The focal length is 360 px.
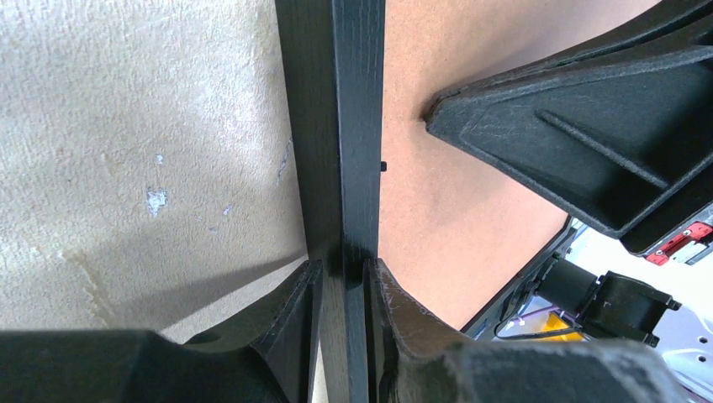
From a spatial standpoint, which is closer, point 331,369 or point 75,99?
point 75,99

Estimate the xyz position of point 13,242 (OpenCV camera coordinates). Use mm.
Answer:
(-83, 9, 85)

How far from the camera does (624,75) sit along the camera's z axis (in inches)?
4.33

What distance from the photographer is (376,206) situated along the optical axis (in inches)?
5.28

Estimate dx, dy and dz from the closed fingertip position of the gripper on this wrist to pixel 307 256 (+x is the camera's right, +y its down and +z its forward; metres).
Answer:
(-0.016, -0.002, 0.012)

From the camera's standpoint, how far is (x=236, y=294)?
0.465 feet

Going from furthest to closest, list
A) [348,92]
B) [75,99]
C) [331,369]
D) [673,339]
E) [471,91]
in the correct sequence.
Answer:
[673,339]
[331,369]
[471,91]
[348,92]
[75,99]

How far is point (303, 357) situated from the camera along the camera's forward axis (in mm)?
98

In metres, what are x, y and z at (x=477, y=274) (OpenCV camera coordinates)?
(0.104, 0.063, 0.323)

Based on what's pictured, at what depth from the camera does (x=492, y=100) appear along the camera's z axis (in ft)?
0.394

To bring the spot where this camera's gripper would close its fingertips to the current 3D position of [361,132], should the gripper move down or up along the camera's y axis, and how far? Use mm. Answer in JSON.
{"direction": "up", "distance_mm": 48}

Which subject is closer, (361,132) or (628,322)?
(361,132)

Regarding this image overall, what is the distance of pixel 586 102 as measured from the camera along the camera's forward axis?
0.383ft

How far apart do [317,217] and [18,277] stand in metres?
0.085

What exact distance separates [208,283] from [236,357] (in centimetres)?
9.2

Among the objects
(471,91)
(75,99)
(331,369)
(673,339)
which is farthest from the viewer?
(673,339)

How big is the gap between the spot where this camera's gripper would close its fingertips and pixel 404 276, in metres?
0.084

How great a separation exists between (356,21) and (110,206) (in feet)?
0.267

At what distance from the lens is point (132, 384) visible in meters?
0.032

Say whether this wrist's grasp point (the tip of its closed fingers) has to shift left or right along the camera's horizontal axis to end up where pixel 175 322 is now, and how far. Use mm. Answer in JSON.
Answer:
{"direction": "left", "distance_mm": 59}

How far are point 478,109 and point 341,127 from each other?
0.050 metres

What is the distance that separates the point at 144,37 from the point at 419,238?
165mm

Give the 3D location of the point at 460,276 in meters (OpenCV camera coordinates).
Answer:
(0.080, 0.058, 0.292)

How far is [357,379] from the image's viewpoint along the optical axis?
19.6 centimetres

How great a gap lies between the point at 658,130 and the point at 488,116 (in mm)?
55

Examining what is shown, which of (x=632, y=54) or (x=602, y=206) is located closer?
(x=632, y=54)

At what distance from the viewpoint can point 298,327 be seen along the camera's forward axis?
0.089 metres
